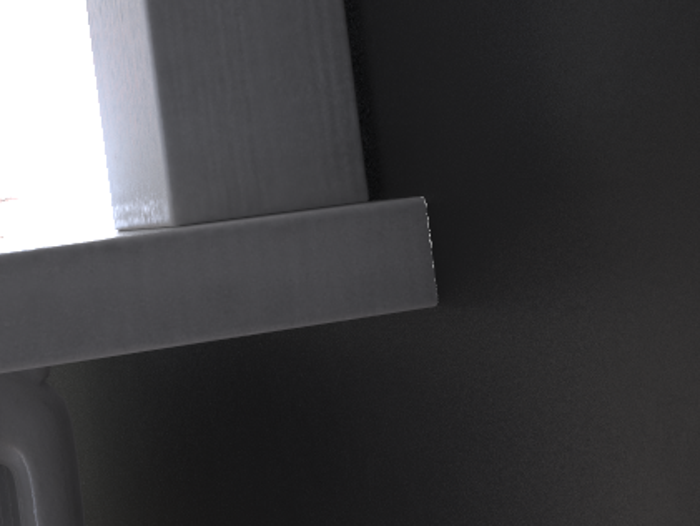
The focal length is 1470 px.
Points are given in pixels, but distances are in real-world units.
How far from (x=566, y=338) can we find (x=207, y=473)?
2.56 feet

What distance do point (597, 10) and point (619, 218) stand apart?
97mm

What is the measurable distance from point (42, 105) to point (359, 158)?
1.70 m

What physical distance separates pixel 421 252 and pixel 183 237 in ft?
0.49

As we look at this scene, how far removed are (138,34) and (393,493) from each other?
353 millimetres

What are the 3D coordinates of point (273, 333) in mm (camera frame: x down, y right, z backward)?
(58, -63, -1214)

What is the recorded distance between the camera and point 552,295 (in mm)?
769

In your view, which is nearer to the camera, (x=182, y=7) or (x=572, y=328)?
(x=572, y=328)

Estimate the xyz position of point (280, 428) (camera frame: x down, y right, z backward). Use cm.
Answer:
(14, -6, -123)

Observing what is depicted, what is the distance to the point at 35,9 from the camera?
8.39ft

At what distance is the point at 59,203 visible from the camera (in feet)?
8.44

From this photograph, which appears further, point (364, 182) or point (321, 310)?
point (364, 182)

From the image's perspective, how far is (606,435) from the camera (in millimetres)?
739

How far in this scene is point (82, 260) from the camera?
0.82 meters

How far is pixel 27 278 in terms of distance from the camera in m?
0.81

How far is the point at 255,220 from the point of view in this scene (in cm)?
86

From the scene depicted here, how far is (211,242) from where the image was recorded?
850 mm

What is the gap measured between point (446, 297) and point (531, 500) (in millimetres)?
135

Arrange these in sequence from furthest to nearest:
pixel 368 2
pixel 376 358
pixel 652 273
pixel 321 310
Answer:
pixel 376 358 → pixel 368 2 → pixel 321 310 → pixel 652 273

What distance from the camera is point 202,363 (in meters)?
1.44

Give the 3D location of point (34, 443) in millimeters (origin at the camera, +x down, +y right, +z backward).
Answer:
(161, -281, -1296)

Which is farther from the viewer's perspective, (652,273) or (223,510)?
(223,510)

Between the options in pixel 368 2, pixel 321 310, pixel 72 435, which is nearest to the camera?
pixel 321 310
